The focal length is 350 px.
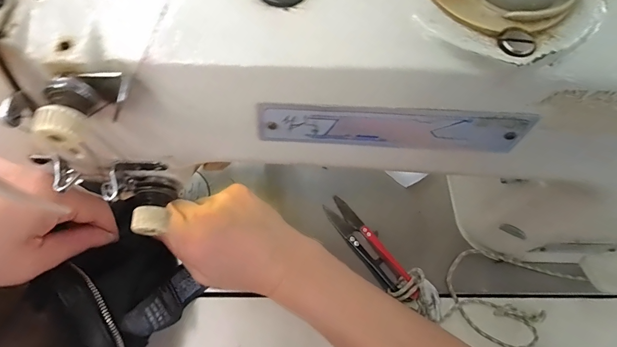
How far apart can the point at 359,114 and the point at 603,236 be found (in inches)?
9.72

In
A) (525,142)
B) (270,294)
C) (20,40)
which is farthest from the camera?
(270,294)

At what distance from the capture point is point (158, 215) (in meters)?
0.18

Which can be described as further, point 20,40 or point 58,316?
point 58,316

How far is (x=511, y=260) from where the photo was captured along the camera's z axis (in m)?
0.31

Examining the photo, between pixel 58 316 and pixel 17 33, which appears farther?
pixel 58 316

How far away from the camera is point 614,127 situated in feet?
0.47

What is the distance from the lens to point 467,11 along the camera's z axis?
0.12 m

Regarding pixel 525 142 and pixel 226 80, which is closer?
pixel 226 80

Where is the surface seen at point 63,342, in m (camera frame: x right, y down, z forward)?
(-0.142, 0.098, 0.193)

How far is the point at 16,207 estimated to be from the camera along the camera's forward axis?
17.8cm

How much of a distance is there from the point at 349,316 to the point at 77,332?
0.18m

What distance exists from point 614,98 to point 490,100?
0.04m

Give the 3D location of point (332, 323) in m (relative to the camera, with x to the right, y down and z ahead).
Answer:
(0.017, 0.110, 0.259)

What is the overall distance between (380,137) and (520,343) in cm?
23.8

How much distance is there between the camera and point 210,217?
0.25m

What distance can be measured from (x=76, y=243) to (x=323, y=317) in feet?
0.59

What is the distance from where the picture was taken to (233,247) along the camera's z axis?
25.2 centimetres

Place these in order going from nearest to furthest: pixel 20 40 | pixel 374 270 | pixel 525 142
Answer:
pixel 20 40 → pixel 525 142 → pixel 374 270

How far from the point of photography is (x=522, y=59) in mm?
117

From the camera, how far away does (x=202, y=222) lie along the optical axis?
0.25m

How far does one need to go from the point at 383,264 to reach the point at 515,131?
0.644ft

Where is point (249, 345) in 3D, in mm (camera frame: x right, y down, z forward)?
(-47, 136, 274)
